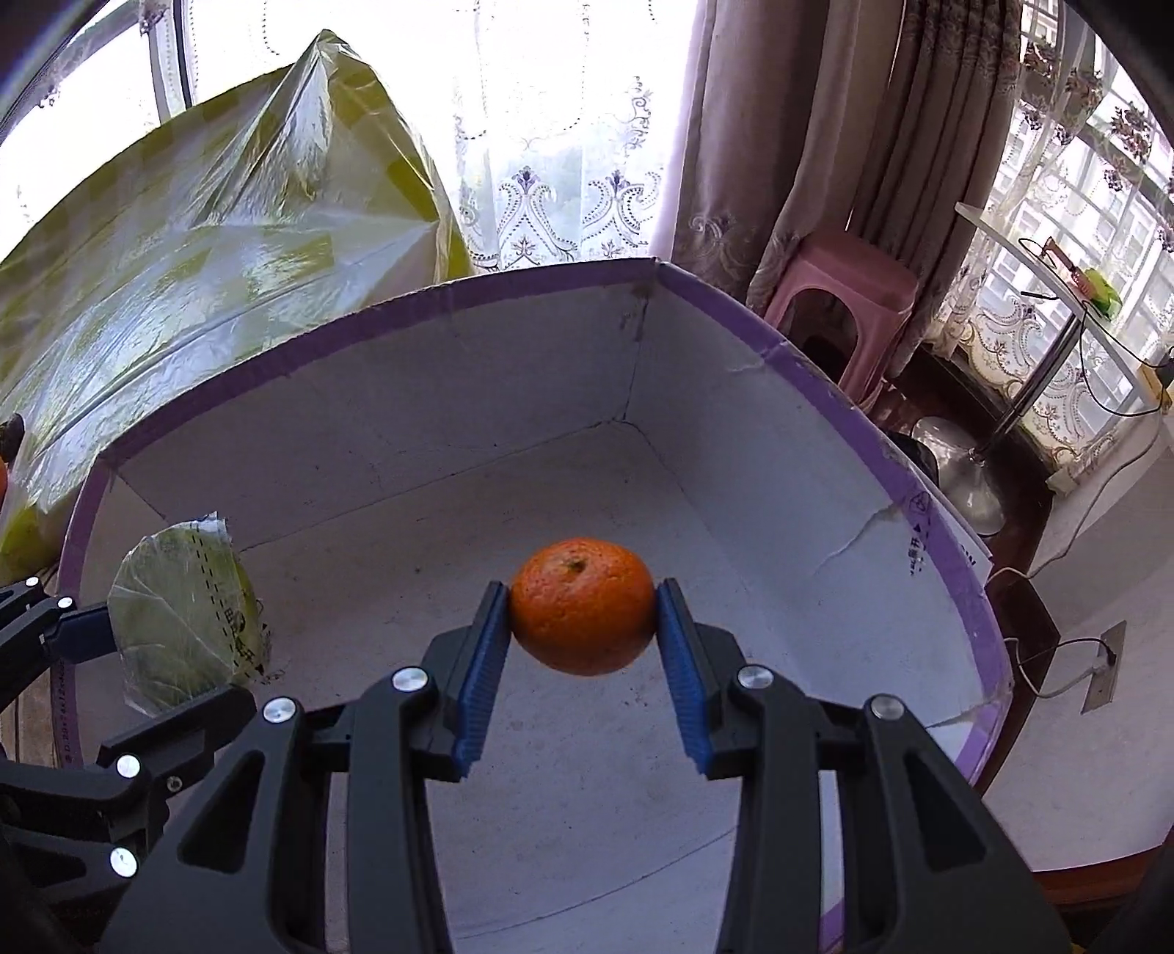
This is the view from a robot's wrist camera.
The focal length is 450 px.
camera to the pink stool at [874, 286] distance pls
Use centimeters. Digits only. 71.6
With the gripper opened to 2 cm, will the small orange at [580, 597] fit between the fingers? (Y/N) N
